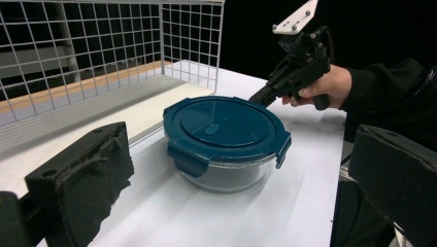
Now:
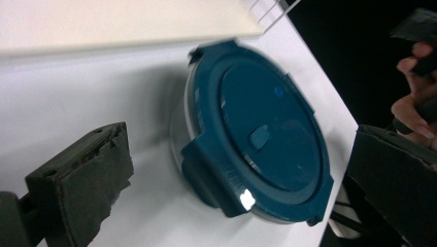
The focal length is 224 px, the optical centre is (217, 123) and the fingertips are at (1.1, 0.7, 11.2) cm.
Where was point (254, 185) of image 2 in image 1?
[212, 150]
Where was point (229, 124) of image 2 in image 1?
[189, 131]
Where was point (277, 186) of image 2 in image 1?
[234, 146]
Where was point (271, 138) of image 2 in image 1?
[221, 127]
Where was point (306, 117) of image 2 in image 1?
[250, 108]
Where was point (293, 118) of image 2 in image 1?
[239, 113]
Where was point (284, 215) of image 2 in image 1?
[239, 155]
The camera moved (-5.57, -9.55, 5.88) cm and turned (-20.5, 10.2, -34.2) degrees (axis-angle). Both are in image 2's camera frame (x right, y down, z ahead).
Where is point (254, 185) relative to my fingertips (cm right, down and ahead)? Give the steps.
Match in image 1: (212, 150)
Lens distortion: small
Corrected for the turn = (212, 150) rotated by (20.5, -10.2, 34.2) degrees = (182, 53)
Shift in y = 53 - 185 = -132 px
Pixels from centre = 53 - 123 = -70 px
Depth = (focal length * move down - pixels from centre * move ahead) / shift = (224 * (-9.55) - (-70) * 5.88) / (-132) = (-2139.2 - (-411.6)) / (-132) = -1727.6 / (-132) = 13.1 cm
Right of the camera = (x - centre x) * depth / focal length = (254 - 217) * 13.1 / 224 = 2.2 cm
Down from the camera = (y - centre y) * depth / focal length = (185 - 123) * 13.1 / 224 = 3.6 cm
Offset = (right, down, depth) - fingertips = (2.2, 3.6, 13.1) - (1.1, 0.7, 11.2) = (1.1, 2.9, 1.9) cm
Between the fingers? no
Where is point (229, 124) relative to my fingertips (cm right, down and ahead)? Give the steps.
Match in image 1: (189, 131)
Lens distortion: small
Corrected for the turn = (189, 131) rotated by (20.5, -10.2, 34.2) degrees = (171, 20)
Shift in y = 20 - 124 = -104 px
Pixels from centre = 20 - 123 = -103 px
Depth = (focal length * move down - pixels from centre * move ahead) / shift = (224 * (-9.55) - (-103) * 5.88) / (-104) = (-2139.2 - (-605.64)) / (-104) = -1533.56 / (-104) = 14.7 cm
Right of the camera = (x - centre x) * depth / focal length = (229 - 217) * 14.7 / 224 = 0.8 cm
Down from the camera = (y - centre y) * depth / focal length = (124 - 123) * 14.7 / 224 = 0.1 cm
Offset = (right, down, depth) - fingertips = (0.8, 0.1, 14.7) - (1.1, 0.7, 11.2) = (-0.3, -0.6, 3.5) cm
Between the fingers? no
